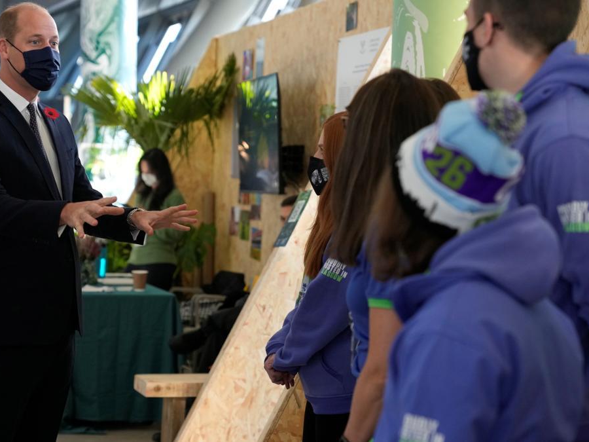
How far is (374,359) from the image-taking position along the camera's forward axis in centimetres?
153

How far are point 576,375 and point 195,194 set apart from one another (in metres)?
7.58

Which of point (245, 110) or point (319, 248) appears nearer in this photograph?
point (319, 248)

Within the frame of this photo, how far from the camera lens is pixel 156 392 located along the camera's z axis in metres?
3.94

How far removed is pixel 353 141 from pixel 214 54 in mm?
7161

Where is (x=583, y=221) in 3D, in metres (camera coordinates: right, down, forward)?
(0.42, 0.00, 1.33)

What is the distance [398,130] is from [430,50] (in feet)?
5.45

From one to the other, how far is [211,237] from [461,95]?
17.2ft

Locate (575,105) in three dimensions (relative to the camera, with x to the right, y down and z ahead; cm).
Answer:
(43, -18, 140)

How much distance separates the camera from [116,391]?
5193 millimetres

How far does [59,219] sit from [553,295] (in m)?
1.35

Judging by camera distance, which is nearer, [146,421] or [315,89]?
[146,421]

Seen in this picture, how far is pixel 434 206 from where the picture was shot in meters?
1.12

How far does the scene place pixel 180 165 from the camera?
336 inches

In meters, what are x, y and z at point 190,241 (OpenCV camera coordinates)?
(-0.86, 0.17, 7.46)

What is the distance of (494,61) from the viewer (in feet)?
4.81

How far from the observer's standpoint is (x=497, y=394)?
1.06 meters

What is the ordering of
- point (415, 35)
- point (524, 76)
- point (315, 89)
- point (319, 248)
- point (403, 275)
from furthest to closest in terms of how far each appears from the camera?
point (315, 89)
point (415, 35)
point (319, 248)
point (524, 76)
point (403, 275)

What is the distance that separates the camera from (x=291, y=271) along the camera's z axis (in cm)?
367

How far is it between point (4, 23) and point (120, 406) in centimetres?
298

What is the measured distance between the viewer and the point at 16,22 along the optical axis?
273 cm

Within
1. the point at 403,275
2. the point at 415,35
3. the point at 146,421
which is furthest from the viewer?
the point at 146,421

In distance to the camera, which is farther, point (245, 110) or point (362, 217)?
point (245, 110)
